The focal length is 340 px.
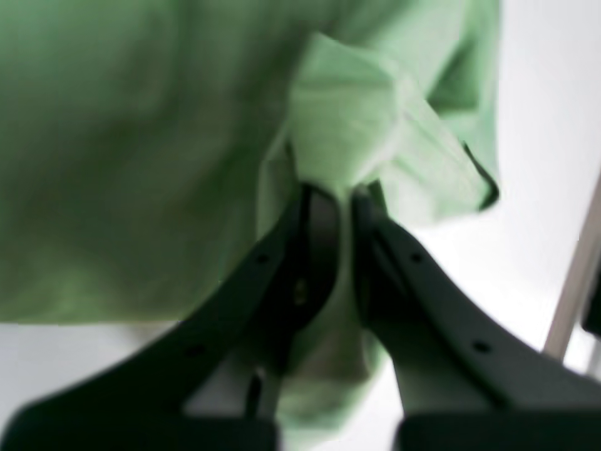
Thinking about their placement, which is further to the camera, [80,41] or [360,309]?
[80,41]

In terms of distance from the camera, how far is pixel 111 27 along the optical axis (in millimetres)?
155

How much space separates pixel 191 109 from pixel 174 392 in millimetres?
141

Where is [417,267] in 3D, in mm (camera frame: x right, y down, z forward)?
(28, 10, 78)

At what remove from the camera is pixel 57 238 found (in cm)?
15.8

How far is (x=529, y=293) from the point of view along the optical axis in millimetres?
383

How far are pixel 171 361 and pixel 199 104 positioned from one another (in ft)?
0.447

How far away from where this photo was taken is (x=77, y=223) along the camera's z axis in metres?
0.159

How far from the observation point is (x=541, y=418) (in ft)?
0.121

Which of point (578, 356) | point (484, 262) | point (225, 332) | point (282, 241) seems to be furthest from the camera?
point (578, 356)

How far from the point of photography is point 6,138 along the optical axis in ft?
0.494

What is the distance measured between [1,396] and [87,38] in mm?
165

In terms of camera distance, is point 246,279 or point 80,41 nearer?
point 246,279

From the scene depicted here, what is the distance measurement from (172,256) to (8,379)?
0.323 feet

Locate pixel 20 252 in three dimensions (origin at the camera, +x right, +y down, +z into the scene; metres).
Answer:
(-0.116, 0.011, 0.157)

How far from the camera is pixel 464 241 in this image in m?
0.308

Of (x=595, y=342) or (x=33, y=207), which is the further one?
(x=595, y=342)

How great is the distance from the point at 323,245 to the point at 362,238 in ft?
0.038

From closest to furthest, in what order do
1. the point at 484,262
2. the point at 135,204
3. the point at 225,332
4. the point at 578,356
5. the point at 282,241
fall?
1. the point at 225,332
2. the point at 282,241
3. the point at 135,204
4. the point at 484,262
5. the point at 578,356

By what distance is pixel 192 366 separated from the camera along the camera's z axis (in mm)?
57

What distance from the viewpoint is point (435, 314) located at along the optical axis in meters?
0.063

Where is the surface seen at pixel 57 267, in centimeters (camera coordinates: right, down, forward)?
(-10.3, 1.8, 15.9)
